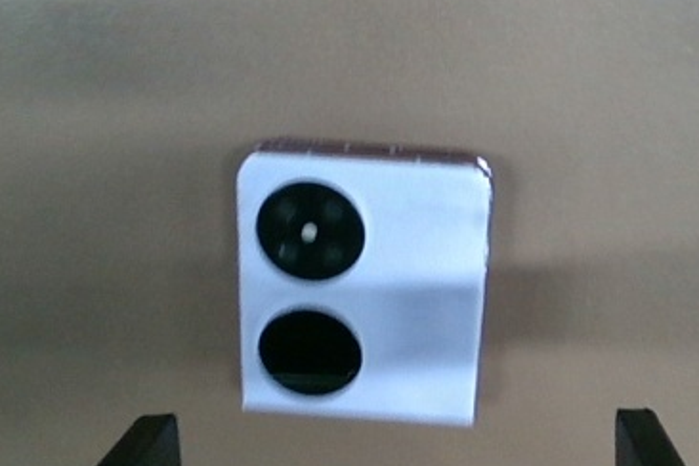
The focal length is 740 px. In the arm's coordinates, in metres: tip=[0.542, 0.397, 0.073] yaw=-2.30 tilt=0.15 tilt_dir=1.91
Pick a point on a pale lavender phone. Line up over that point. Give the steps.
Pale lavender phone: pixel (405, 270)
Going straight down, the gripper lands at: (422, 313)
Error right in the image ≈ -0.004 m
Error up in the image ≈ 0.014 m
Image right, in the arm's axes = (cos(yaw), sin(yaw)) = (cos(-2.30), sin(-2.30)) = (-0.666, -0.746)
Image up, in the arm's axes = (-sin(yaw), cos(yaw)) = (0.746, -0.666)
Move = error right × image right + error up × image up = -0.004 × (-0.666, -0.746) + 0.014 × (0.746, -0.666) = (0.013, -0.006) m
New position = tip + move = (0.542, 0.397) + (0.013, -0.006) = (0.555, 0.391) m
Distance to move = √(0.013² + (-0.006)²) = 0.014 m
Lined up before moving (within 0.02 m)? 0.014 < 0.02, so yes
